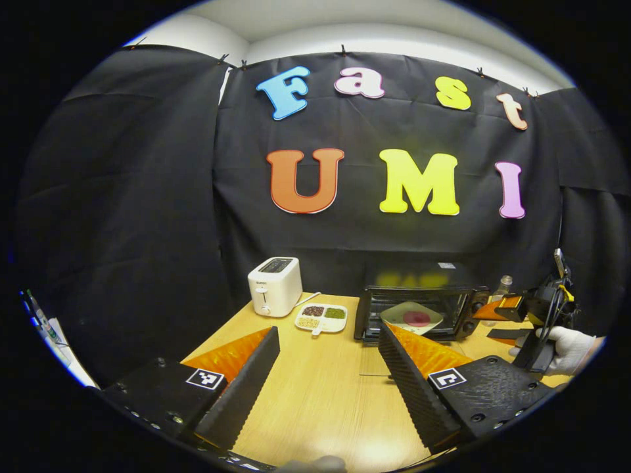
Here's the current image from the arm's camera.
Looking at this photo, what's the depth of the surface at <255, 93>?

Approximately 76.2 centimetres

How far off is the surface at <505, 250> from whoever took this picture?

Approximately 63.8 centimetres

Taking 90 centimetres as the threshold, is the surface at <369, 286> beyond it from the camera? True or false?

False

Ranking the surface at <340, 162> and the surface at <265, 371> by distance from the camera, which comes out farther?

The surface at <340, 162>

